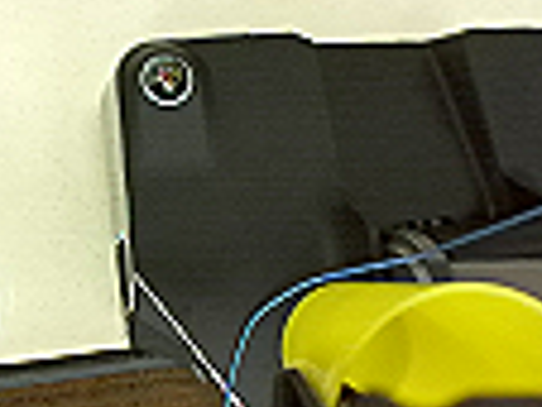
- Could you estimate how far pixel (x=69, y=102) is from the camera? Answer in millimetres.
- 703mm.
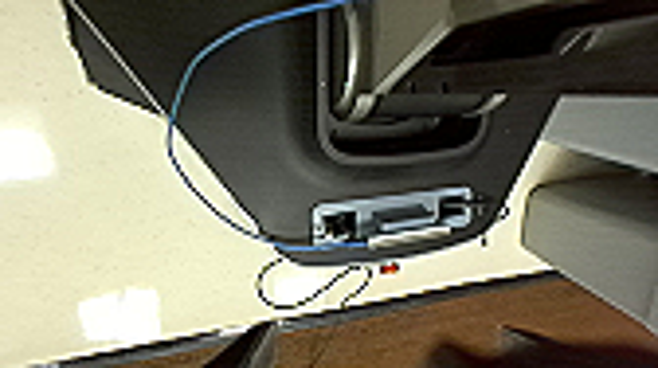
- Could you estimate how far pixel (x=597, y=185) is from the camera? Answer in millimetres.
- 960mm.
